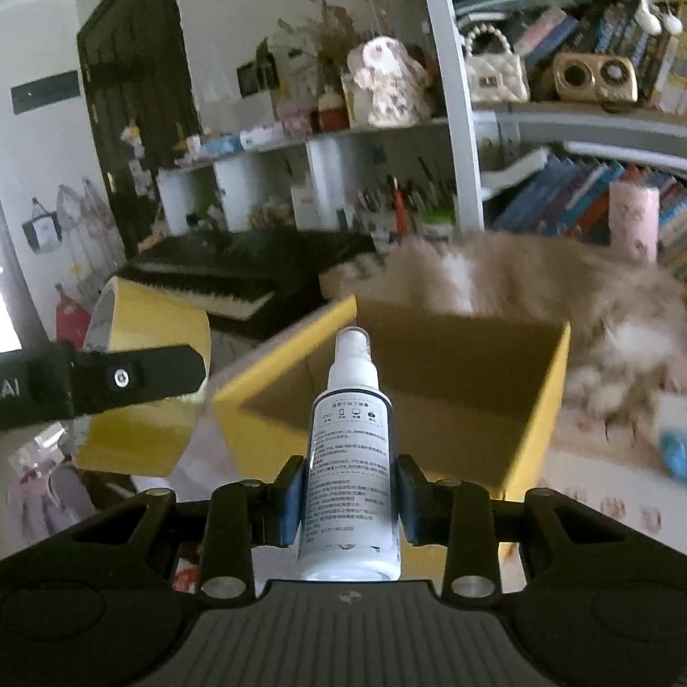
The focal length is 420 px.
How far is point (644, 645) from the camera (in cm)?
3.6
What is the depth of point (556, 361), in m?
0.31
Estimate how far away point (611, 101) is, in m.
0.47
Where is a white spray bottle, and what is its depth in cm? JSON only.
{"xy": [349, 532], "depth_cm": 9.9}
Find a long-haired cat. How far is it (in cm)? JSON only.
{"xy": [626, 312], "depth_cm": 43.1}
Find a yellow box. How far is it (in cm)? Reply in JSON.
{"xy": [475, 389], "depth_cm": 44.1}
